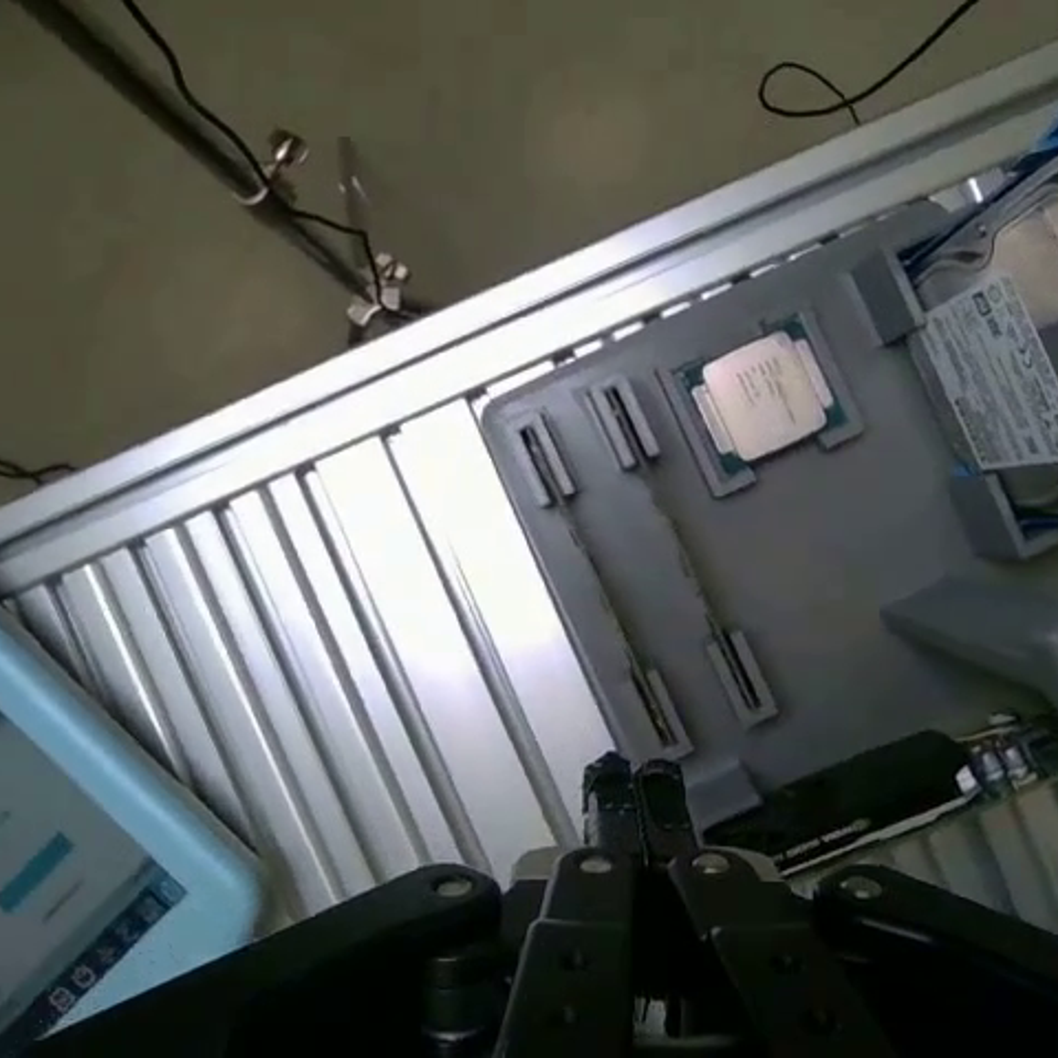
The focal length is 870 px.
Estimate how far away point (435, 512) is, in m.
0.36
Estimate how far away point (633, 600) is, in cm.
34.9
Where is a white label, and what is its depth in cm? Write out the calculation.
Position in the image: (990, 362)
Edges: (961, 294), (1036, 463)
Size in pixels = sqrt((1036 - 961)**2 + (463 - 294)**2) = 185 px
Actual size ~ 6.1 cm
Distance from the camera = focal length * actual size / size in pixels = 870 * 6.1 / 185 = 28.7 cm
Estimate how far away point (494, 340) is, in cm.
36.2
